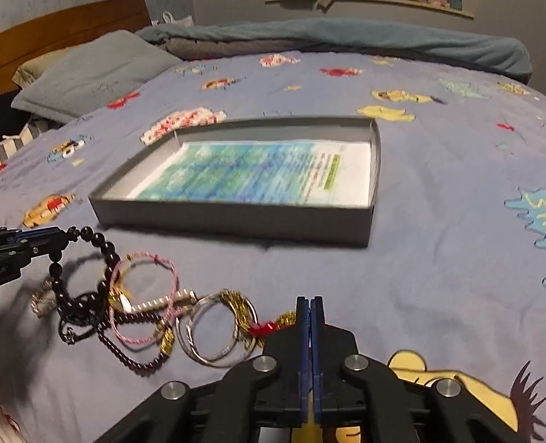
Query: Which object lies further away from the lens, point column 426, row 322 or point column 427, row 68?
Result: point column 427, row 68
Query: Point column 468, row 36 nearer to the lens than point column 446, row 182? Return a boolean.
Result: false
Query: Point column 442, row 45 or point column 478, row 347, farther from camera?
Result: point column 442, row 45
